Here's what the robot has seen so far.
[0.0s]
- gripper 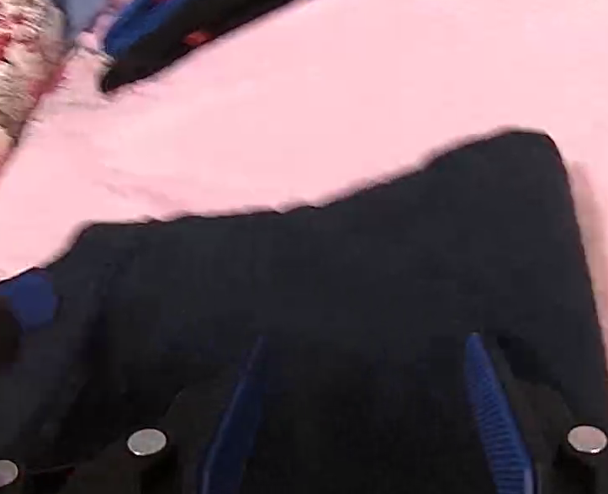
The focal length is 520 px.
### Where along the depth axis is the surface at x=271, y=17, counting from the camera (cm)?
Its depth is about 41.1cm.

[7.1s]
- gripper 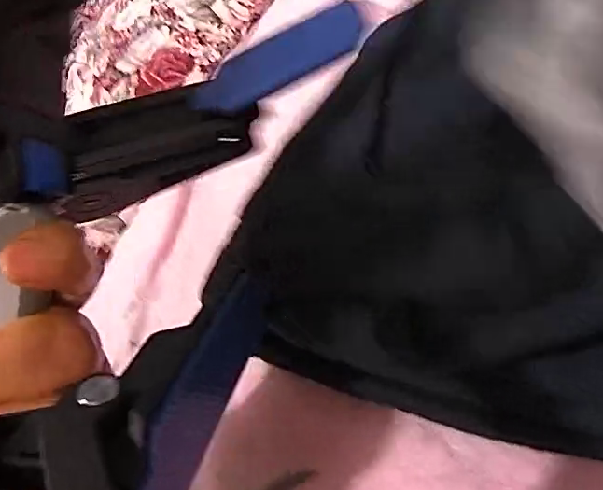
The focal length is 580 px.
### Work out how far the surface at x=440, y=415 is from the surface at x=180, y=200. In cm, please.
My estimate is 38.5cm.

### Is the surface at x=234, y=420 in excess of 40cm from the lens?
no

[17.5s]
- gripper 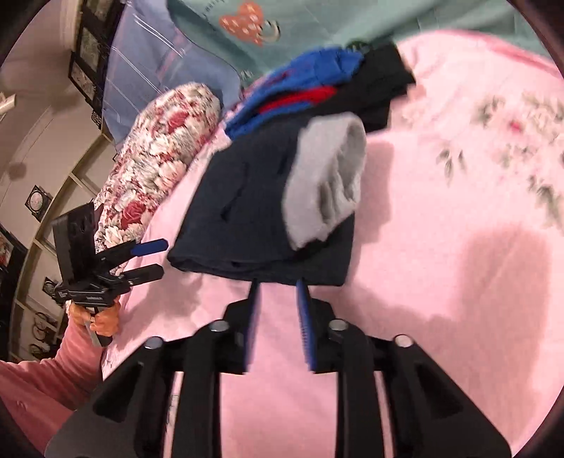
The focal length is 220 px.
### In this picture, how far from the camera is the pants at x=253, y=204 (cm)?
Depth: 17.2cm.

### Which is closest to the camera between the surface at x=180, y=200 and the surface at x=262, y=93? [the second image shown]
the surface at x=262, y=93

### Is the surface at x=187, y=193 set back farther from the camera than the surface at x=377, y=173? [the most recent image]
yes

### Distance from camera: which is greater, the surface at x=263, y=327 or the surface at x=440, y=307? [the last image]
The surface at x=263, y=327.

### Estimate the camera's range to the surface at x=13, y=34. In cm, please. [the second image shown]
It's roughly 10.7cm from the lens.

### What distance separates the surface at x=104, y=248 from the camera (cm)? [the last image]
41.3cm.

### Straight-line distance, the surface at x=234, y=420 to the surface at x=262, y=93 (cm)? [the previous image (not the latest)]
They're about 14.2cm apart.

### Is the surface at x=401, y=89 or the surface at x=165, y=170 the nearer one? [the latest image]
The surface at x=401, y=89, I think.

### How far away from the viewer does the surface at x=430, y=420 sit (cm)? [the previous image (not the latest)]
Roughly 15.6cm.

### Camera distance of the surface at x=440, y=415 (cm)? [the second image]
15.0cm or so.

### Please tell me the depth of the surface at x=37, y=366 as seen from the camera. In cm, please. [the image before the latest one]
It's roughly 14.2cm from the lens.

